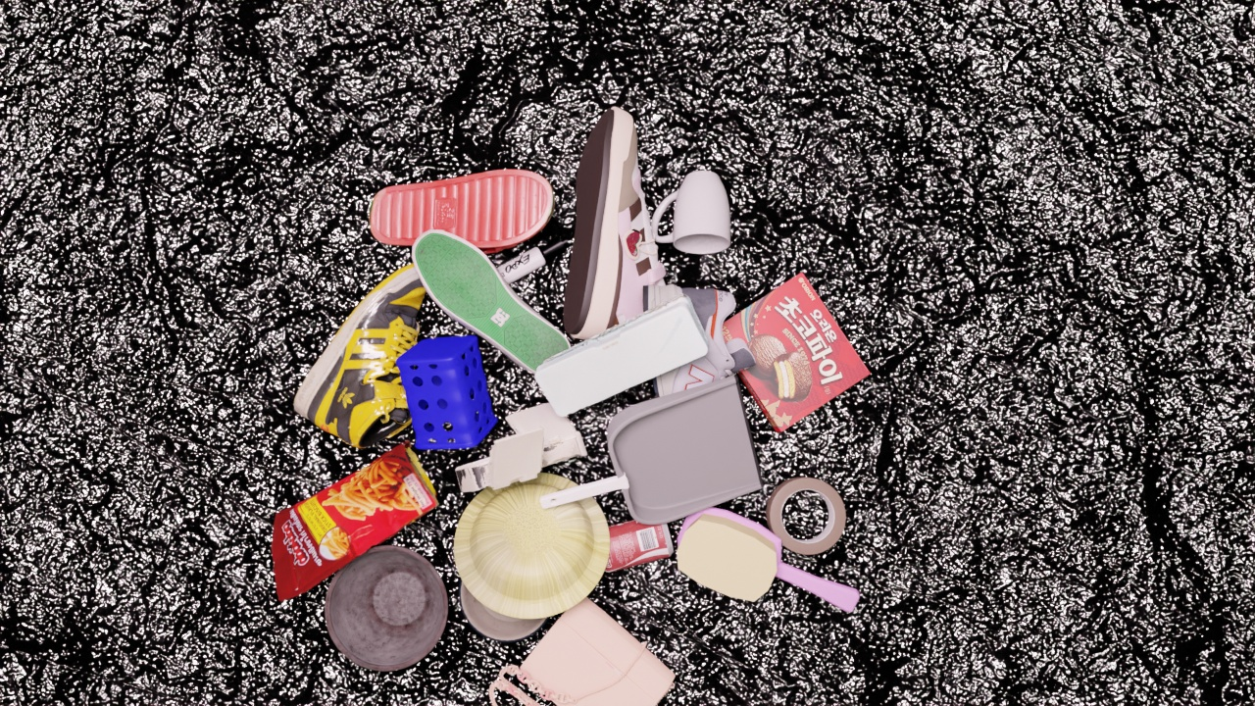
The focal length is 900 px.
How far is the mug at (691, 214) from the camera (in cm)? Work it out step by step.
Edges: (698, 170), (698, 254)
Actual size across the line of sight ≈ 10.8 cm
Apparent size = 254 - 170 = 84 px
Depth = focal length × actual size / apparent size = 900 × 10.8 / 84 = 115.7 cm
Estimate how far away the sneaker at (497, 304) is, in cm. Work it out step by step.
Edges: (419, 237), (543, 362)
Actual size across the line of sight ≈ 21.8 cm
Apparent size = √((543 - 419)² + (362 - 237)²) = 176 px
Depth = focal length × actual size / apparent size = 900 × 21.8 / 176 = 111.5 cm
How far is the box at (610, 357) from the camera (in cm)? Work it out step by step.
Edges: (543, 395), (701, 323)
Actual size across the line of sight ≈ 19.8 cm
Apparent size = √((701 - 543)² + (395 - 323)²) = 174 px
Depth = focal length × actual size / apparent size = 900 × 19.8 / 174 = 102.4 cm
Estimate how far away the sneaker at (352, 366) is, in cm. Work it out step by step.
Edges: (414, 267), (306, 419)
Actual size across the line of sight ≈ 22.9 cm
Apparent size = √((414 - 306)² + (419 - 267)²) = 186 px
Depth = focal length × actual size / apparent size = 900 × 22.9 / 186 = 110.8 cm
